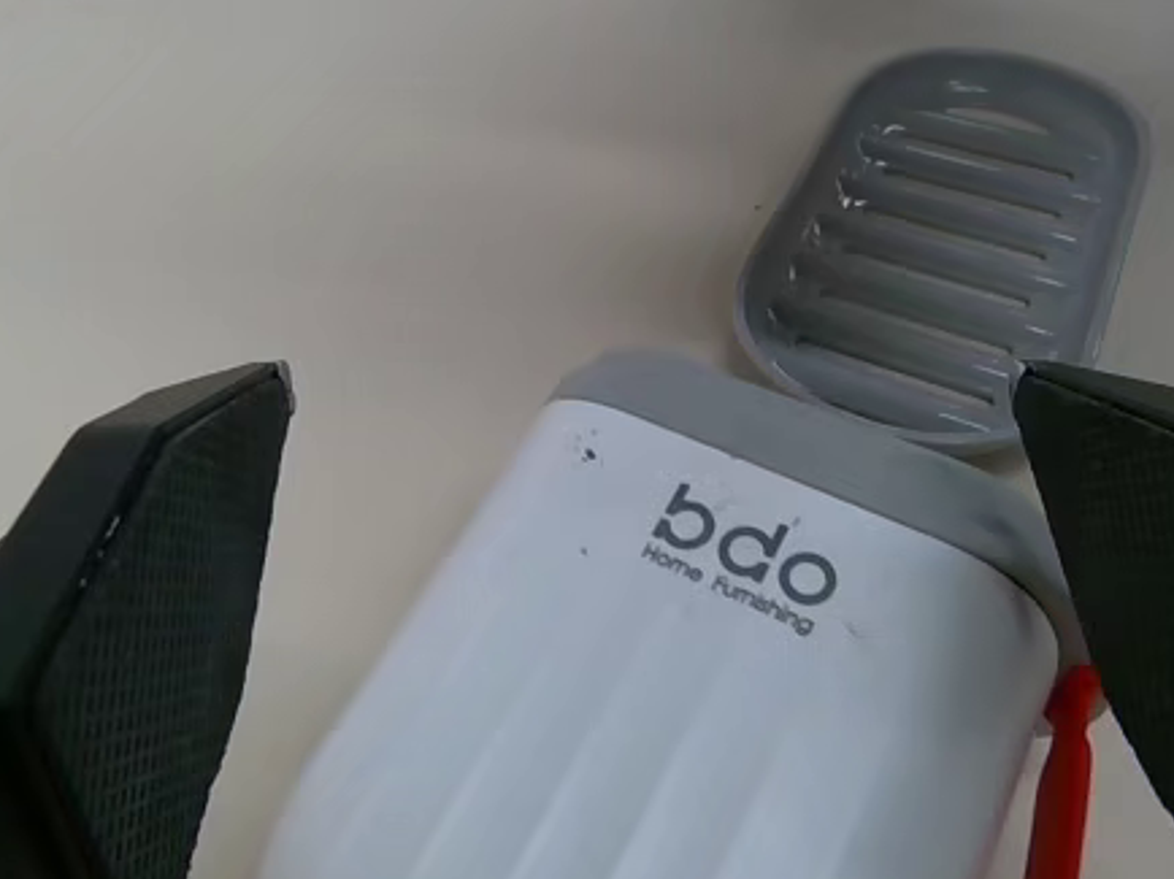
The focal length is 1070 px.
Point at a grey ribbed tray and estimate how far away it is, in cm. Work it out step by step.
Location: (945, 250)
Opposite edges: (800, 181), (1109, 303)
Apparent size = sqrt((1109 - 800)^2 + (303 - 181)^2) = 332 px
True size: about 5.6 cm
Depth = focal length * true size / apparent size = 1070 * 5.6 / 332 = 18.0 cm
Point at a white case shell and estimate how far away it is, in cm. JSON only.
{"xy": [666, 691], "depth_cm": 10.3}
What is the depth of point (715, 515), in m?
0.115
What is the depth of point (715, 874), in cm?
9.2
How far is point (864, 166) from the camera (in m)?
0.197
